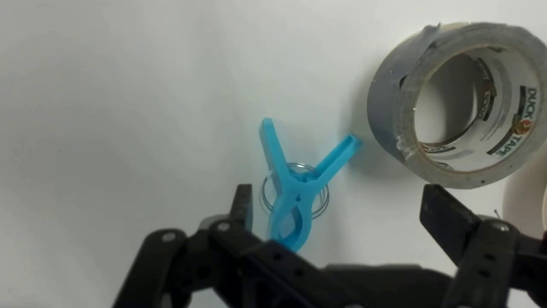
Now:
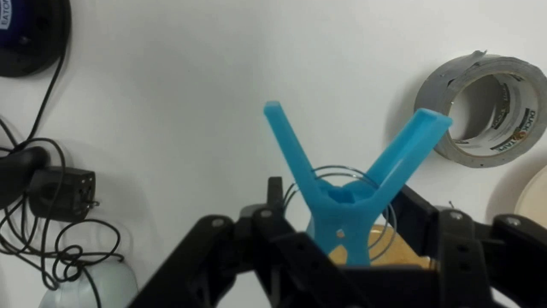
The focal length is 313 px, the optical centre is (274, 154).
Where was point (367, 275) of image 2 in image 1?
on the gripper
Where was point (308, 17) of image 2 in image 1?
[195, 40]
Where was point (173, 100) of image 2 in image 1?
[57, 193]
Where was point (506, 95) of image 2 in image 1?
[486, 72]
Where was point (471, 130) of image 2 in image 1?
[451, 128]
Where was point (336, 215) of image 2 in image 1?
moved
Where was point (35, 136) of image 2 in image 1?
out of view
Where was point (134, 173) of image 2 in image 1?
[41, 294]
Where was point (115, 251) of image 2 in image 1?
out of view
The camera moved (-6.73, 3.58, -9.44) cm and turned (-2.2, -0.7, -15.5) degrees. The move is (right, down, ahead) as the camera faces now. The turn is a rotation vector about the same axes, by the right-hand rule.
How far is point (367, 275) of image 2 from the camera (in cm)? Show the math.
In image 1: it moves with the camera, so can't triangulate
Estimated depth: about 9.2 cm
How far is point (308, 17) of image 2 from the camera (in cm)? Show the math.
In image 1: (195, 40)
Lens distortion: small
With the camera's turn undone = (195, 40) rotated by (2.2, 0.7, 15.5) degrees = (233, 10)
Shift in x = 233 - 308 = -75 px
Pixels from centre = 233 - 274 = -41 px
Depth = (focal length * move right - pixels from centre * move ahead) / shift = (313 * (-6.73) - (-41) * (-9.44)) / (-75) = (-2106.49 - 387.04) / (-75) = -2493.53 / (-75) = 33.2 cm
